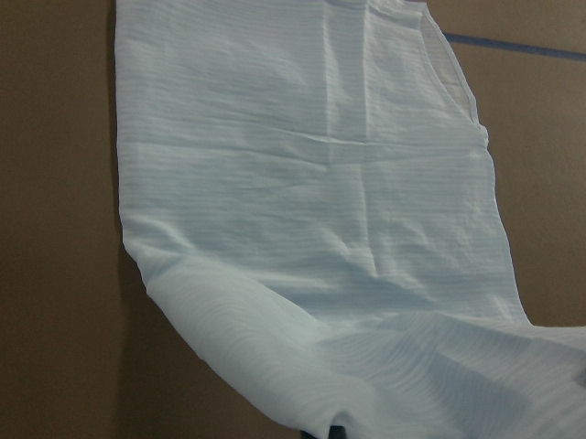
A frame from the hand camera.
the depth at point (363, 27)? 39.7 centimetres.
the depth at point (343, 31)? 38.9 centimetres.
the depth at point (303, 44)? 37.2 centimetres.
